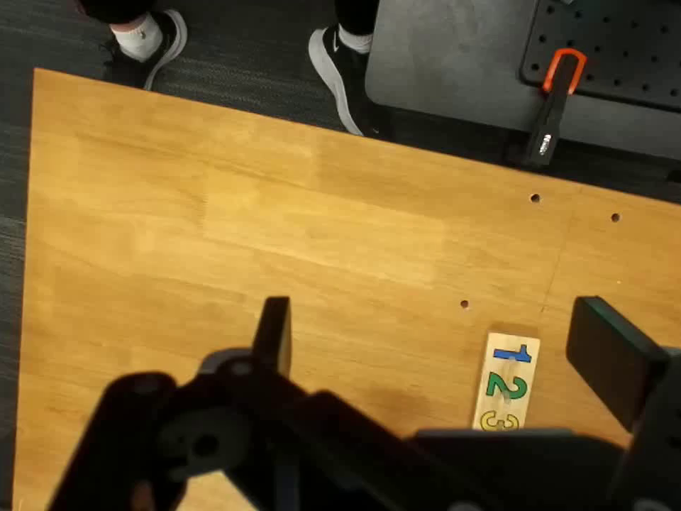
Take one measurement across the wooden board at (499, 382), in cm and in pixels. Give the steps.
Physical size ≈ 5.4 cm
Endpoints: (480, 379), (531, 388)
Size in the image = √((531 − 480)² + (388 − 379)²) = 52 px
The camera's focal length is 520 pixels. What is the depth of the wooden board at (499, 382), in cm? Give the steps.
Depth = focal length × physical size / size in the image = 520 × 5.4 / 52 = 54.0 cm
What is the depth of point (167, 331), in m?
0.629
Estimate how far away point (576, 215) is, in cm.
52.6
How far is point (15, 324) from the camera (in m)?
1.578
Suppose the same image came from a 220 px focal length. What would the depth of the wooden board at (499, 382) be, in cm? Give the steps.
Depth = focal length × physical size / size in the image = 220 × 5.4 / 52 = 22.8 cm
